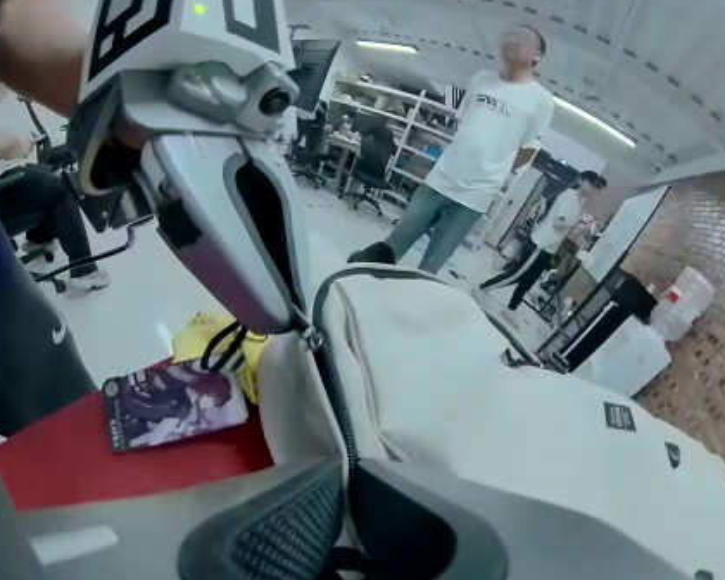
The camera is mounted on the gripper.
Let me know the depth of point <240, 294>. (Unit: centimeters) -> around 11.9 centimeters
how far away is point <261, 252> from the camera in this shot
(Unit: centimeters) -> around 12.6 centimeters
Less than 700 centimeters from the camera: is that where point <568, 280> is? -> yep
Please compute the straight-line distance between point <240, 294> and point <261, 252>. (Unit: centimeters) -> around 2.3 centimeters
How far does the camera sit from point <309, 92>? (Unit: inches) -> around 84.0 inches
